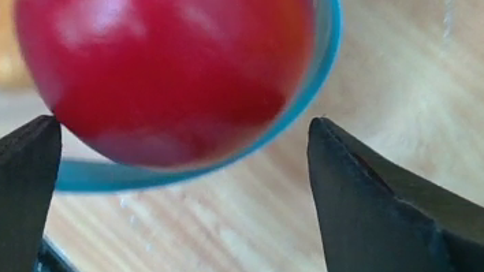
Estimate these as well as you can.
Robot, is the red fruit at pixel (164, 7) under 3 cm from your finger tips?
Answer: No
